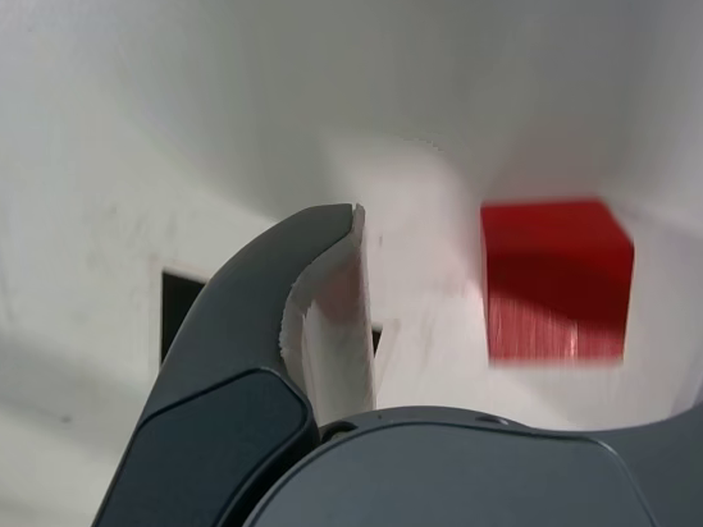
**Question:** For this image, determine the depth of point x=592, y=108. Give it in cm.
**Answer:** Close to 15.7 centimetres.

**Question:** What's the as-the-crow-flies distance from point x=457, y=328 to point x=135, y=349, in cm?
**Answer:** About 15.1 centimetres.

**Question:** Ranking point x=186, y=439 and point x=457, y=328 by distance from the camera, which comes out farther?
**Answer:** That's point x=457, y=328.

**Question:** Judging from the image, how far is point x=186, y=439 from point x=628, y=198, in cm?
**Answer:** About 16.2 centimetres, straight-line.

